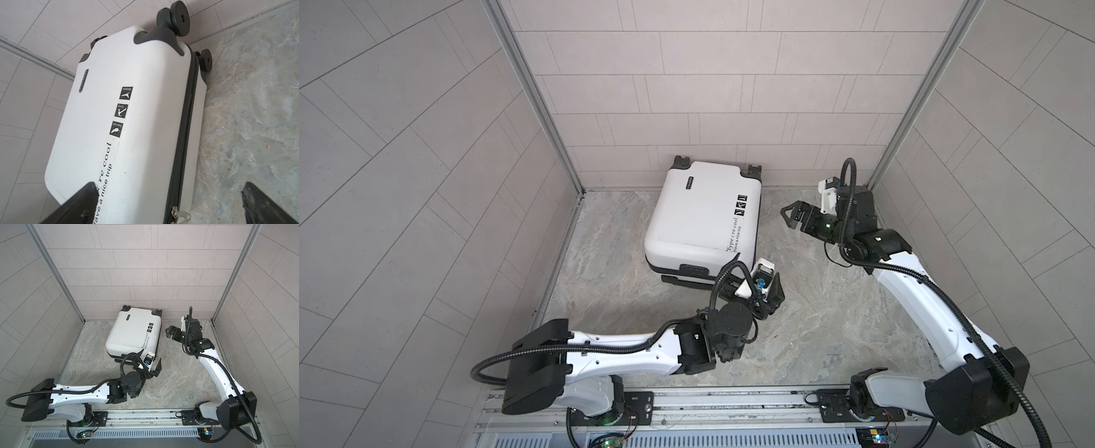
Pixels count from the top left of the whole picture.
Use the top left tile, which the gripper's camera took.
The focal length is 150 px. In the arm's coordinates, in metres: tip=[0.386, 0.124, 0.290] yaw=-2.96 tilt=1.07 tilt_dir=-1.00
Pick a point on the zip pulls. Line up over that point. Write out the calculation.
Zip pulls: pixel (178, 214)
Where the gripper would land: (243, 188)
Gap right in the image ≈ -0.092 m
Gap up in the image ≈ -0.035 m
Image right, in the arm's axes = (cos(yaw), sin(yaw)) = (cos(-2.96), sin(-2.96)) = (-0.984, -0.181)
Image up, in the arm's axes = (-sin(yaw), cos(yaw)) = (0.181, -0.984)
Move = gap right × image right + gap up × image up = -0.092 × (-0.984, -0.181) + (-0.035) × (0.181, -0.984) = (0.084, 0.051) m
New position = tip + move = (0.386, 0.124) + (0.084, 0.051) = (0.470, 0.175) m
Length of the move = √(0.084² + 0.051²) = 0.098 m
Lined up before the move (within 0.02 m)? 0.098 ≥ 0.02, so no
